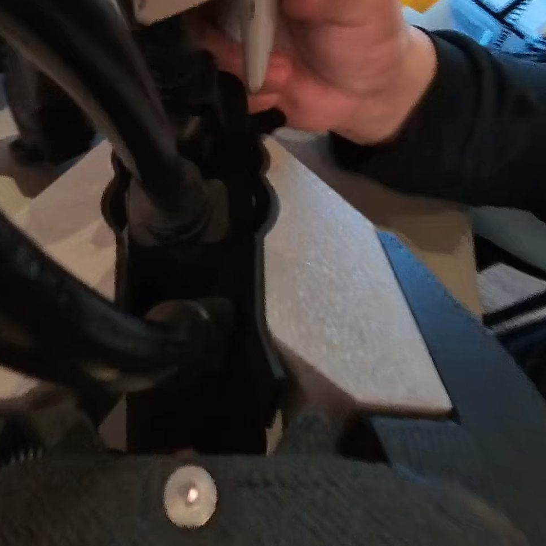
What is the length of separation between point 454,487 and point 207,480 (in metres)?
0.03

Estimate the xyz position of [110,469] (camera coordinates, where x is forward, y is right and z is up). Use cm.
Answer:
(5.5, -1.9, -2.2)

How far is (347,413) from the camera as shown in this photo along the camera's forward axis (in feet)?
0.23

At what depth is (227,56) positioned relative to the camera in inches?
5.84

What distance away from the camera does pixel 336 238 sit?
96 mm

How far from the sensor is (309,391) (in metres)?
0.07

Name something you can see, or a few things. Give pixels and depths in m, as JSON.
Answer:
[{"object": "black power strip", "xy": [193, 341], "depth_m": 0.093}]

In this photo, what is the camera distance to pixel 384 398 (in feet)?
0.24

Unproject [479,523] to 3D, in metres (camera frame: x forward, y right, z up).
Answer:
(0.062, 0.022, -0.026)

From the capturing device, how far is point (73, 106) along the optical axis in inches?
5.52

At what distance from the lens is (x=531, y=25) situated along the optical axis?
365.9cm

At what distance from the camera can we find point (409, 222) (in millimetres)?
298
